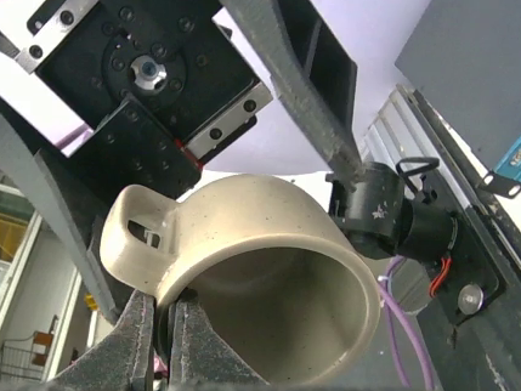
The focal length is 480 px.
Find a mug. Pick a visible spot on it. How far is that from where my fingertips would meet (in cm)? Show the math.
Where the fingertips would meet: pixel (173, 297), depth ≈ 14.9 cm
Mug: pixel (281, 281), depth ≈ 17.7 cm
Ahead = object depth − fingertip depth = 17.7 − 14.9 = 2.8 cm
Right of the fingertips ≈ 3.9 cm
Down from the fingertips ≈ -0.2 cm
Total distance = √(ahead² + right² + down²) = √(2.8² + 3.9² + (-0.2)²) = 4.8 cm
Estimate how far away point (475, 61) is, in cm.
49.3
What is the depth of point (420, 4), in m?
0.63
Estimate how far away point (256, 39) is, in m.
0.15
